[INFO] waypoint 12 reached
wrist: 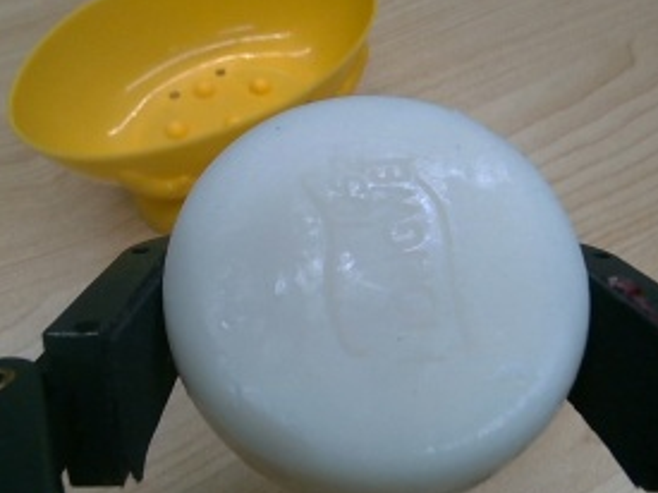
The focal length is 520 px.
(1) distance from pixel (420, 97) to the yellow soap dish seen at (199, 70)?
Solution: A straight line from pixel (420, 97) to the yellow soap dish seen at (199, 70) would be 10 cm long.
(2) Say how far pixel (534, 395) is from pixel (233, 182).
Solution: Going straight from pixel (534, 395) to pixel (233, 182) covers 5 cm.
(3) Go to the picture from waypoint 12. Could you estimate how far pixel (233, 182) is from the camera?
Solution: Looking through the camera, pixel (233, 182) is about 8 cm away.
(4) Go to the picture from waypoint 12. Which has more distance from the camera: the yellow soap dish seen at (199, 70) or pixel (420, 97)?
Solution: Between pixel (420, 97) and the yellow soap dish seen at (199, 70), the greater distance from the camera belongs to pixel (420, 97).
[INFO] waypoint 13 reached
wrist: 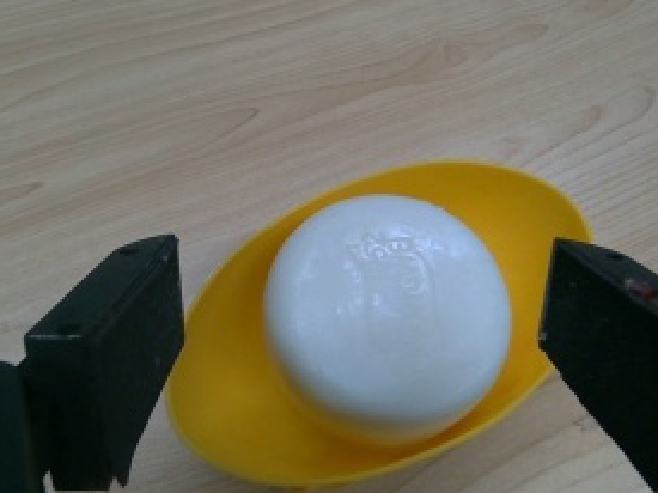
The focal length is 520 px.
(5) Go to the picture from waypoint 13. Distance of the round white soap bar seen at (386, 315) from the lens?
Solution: Measured from the camera, the round white soap bar seen at (386, 315) is 13 cm away.
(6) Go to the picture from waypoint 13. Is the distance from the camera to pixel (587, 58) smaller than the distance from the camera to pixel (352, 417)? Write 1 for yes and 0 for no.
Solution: 0
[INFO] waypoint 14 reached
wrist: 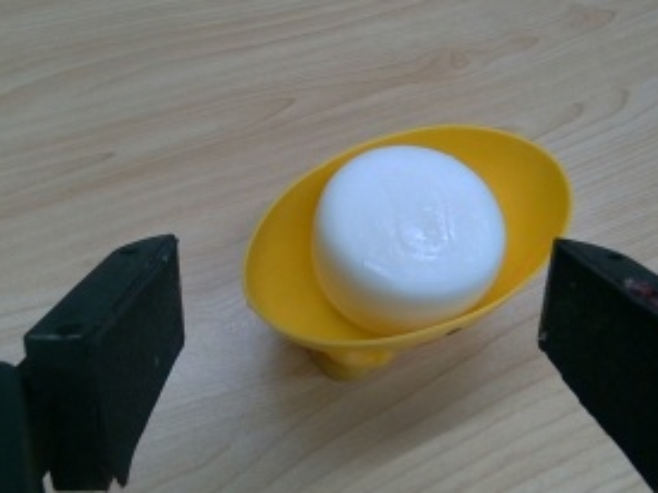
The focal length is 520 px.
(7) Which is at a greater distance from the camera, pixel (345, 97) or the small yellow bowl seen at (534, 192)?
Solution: From the camera's viewpoint, the farther of pixel (345, 97) and the small yellow bowl seen at (534, 192) is pixel (345, 97).
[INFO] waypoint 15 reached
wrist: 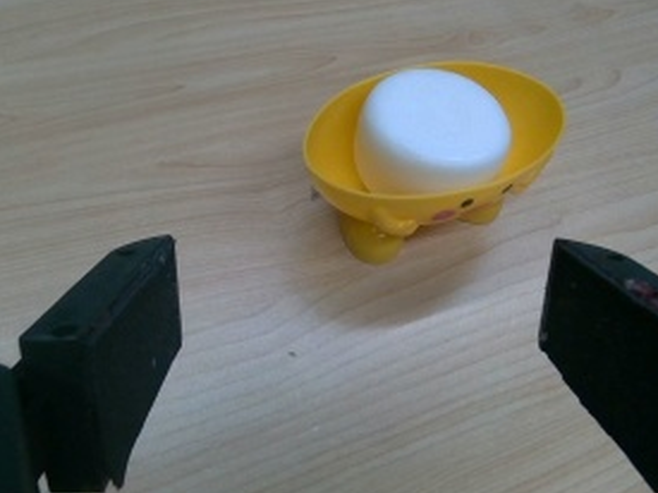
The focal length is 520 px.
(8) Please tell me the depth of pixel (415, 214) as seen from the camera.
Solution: By my estimate, pixel (415, 214) is 21 cm from the camera.
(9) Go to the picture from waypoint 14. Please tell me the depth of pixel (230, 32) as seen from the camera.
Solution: The depth of pixel (230, 32) is 31 cm.
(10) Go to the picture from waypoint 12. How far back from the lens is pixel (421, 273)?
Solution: The distance between the lens and pixel (421, 273) is 7 cm.
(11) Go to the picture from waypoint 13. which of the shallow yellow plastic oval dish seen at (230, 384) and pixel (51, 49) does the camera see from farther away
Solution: Depth comparison of the shallow yellow plastic oval dish seen at (230, 384) and pixel (51, 49): the farther is pixel (51, 49).
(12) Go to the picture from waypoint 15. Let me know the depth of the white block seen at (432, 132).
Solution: The distance between the lens and the white block seen at (432, 132) is 21 cm.
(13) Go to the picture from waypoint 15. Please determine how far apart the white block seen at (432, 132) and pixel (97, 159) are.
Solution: distance from the white block seen at (432, 132) to pixel (97, 159) is roughly 17 cm
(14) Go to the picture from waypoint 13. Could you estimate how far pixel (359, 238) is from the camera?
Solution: Pixel (359, 238) appears at a camera distance of 14 cm.
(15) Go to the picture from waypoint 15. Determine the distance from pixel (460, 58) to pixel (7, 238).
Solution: The real-world distance between pixel (460, 58) and pixel (7, 238) is approximately 29 cm.
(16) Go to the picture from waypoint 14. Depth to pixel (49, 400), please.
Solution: The z-distance from the camera to pixel (49, 400) is 7 cm.
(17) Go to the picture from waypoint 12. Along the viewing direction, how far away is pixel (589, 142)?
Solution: The scene depth at pixel (589, 142) is 23 cm.
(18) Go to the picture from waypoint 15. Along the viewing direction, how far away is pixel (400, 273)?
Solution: Relative to the camera, pixel (400, 273) sits at a depth of 25 cm.
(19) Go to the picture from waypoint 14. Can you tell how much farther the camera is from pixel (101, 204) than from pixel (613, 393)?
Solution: The depth gap between pixel (613, 393) and the farther pixel (101, 204) is 16 cm.
